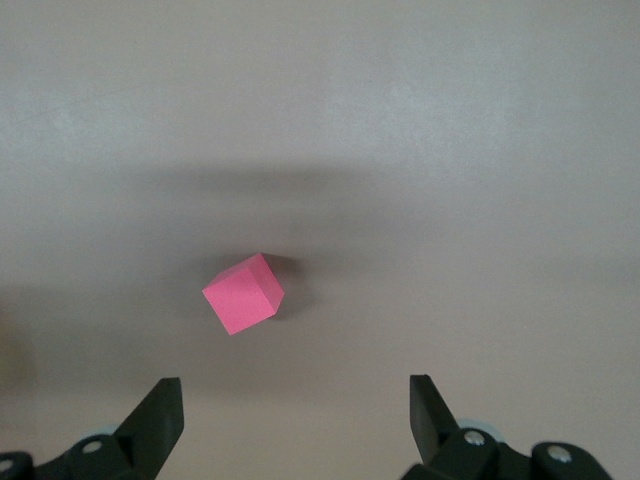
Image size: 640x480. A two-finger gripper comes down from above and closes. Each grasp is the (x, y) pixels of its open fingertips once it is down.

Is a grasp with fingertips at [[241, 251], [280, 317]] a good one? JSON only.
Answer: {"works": true}

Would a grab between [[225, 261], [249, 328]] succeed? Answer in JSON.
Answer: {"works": true}

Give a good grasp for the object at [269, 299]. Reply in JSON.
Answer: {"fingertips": [[220, 262], [265, 323]]}

